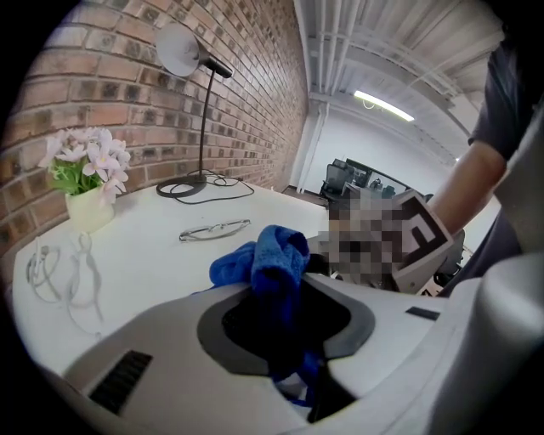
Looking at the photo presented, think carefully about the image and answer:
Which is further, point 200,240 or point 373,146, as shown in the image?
point 373,146

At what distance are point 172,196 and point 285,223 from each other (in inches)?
13.09

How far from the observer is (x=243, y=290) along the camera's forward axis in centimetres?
8.0

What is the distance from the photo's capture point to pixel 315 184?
350.8 centimetres

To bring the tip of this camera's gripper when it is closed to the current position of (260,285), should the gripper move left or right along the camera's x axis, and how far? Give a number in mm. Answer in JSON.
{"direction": "left", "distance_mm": 23}

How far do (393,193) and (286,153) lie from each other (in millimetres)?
3428

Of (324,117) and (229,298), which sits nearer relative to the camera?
(229,298)

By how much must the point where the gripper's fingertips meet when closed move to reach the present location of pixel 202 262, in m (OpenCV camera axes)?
(-0.131, 0.024, 0.060)

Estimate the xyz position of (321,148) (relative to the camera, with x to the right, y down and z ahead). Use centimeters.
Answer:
(102.3, -168.4, 310.8)

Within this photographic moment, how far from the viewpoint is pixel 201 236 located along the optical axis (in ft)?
0.701

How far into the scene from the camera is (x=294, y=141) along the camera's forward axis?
2453 mm

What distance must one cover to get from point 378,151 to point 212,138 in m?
3.941

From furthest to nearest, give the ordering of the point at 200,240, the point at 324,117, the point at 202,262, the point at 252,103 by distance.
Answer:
the point at 324,117 > the point at 252,103 > the point at 200,240 > the point at 202,262

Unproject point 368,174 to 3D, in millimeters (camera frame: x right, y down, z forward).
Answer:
(2439, -1066, 3191)

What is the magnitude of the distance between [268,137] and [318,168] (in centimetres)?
247.1

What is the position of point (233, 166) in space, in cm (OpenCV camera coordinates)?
(-32.9, -30.5, 79.3)

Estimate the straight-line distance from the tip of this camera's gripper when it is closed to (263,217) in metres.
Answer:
0.243

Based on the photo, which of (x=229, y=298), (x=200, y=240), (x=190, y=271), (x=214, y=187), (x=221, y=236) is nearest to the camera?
(x=229, y=298)

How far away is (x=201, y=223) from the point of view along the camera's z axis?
24.8 cm

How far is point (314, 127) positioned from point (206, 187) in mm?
3466

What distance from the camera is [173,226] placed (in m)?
0.212

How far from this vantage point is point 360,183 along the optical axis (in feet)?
11.020

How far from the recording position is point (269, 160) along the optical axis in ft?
4.694

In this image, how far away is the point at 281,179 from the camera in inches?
100.99

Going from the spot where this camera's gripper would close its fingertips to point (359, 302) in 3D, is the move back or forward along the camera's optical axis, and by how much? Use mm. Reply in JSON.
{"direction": "back", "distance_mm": 56}

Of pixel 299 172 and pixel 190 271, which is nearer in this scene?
pixel 190 271

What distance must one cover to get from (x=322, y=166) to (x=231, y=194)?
3.342m
